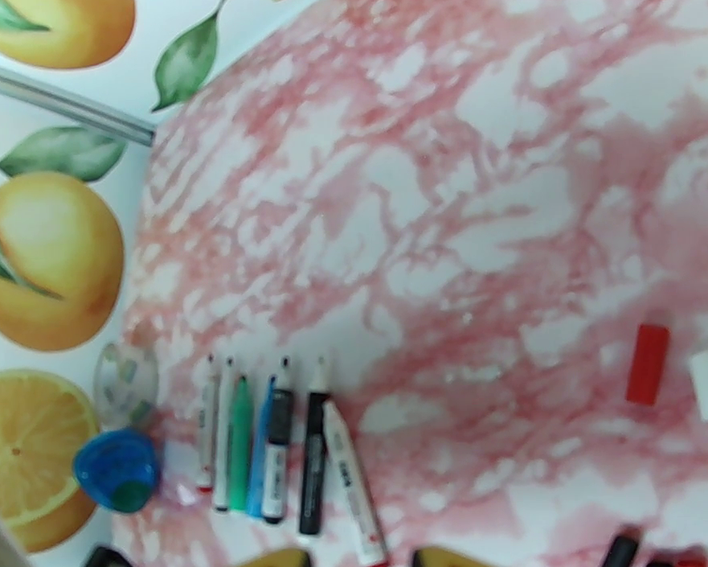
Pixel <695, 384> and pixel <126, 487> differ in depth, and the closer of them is pixel <695, 384>.
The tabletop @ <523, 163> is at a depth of 31.0 cm.
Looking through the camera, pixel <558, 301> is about 27.6 cm away.
